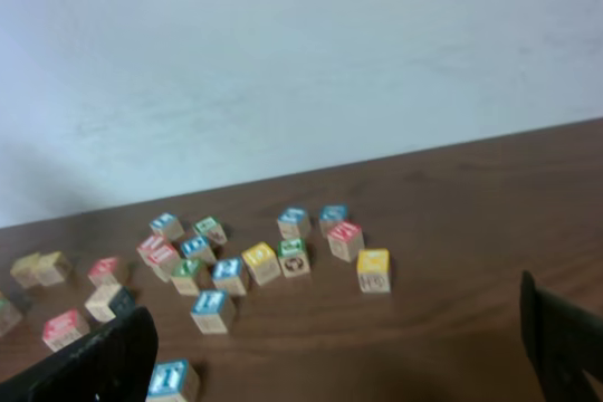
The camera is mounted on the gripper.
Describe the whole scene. A number of small wooden cubes with blue, red, green and yellow faces lie scattered on a dark brown wood-grain surface, mostly toward the left. A plain pale wall rises behind the surface. Two black gripper fingers reach in from the lower left and right, and the image is a little blurry.
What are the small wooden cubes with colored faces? They look like toy alphabet blocks.
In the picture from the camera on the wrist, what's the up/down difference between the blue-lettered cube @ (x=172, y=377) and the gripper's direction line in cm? Down 18.7 cm
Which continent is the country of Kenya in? Kenya is in Africa.
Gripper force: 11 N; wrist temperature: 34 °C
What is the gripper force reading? The gripper force is 11 N.
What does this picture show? It shows small colored letter blocks scattered on a dark wooden surface in front of a pale wall, with black gripper fingers at the lower edges.
